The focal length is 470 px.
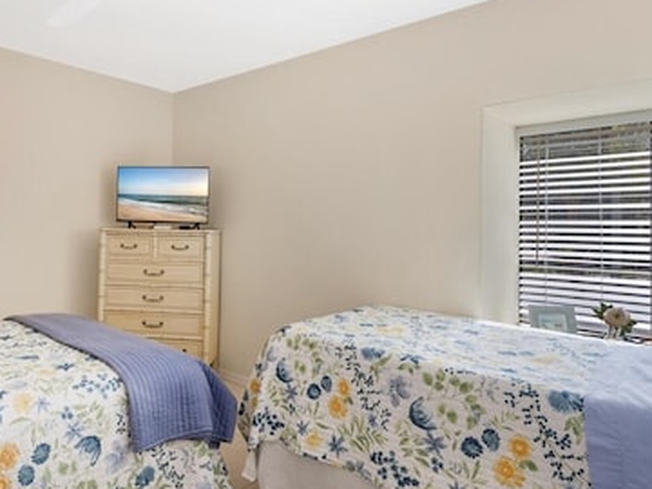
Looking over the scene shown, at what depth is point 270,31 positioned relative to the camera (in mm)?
2702

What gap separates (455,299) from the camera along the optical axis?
2643mm

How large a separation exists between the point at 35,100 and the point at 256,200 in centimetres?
170

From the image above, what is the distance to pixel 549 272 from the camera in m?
2.89

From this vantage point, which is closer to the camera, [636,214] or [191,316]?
[636,214]

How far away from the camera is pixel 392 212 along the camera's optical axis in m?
2.82

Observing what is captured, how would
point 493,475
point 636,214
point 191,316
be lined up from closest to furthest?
1. point 493,475
2. point 636,214
3. point 191,316

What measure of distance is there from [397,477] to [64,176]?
111 inches

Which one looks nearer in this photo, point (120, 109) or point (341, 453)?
point (341, 453)

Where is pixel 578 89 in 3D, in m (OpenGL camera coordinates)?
(1.10, 0.71, -2.32)

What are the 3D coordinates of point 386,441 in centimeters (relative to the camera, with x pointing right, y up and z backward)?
(19, -68, -176)

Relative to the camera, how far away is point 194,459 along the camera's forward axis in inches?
71.7

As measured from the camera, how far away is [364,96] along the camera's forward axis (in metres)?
2.88

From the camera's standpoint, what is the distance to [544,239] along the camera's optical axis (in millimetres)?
2908

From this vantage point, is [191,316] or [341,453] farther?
[191,316]

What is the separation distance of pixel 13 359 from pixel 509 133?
8.76ft

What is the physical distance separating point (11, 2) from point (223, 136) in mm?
1672

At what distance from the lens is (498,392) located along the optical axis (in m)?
1.57

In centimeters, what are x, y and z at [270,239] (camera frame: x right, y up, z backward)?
(-42, 4, -332)

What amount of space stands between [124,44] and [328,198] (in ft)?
5.45

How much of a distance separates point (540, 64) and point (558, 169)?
68cm

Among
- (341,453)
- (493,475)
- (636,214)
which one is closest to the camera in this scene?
(493,475)

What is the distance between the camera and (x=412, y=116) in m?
2.74
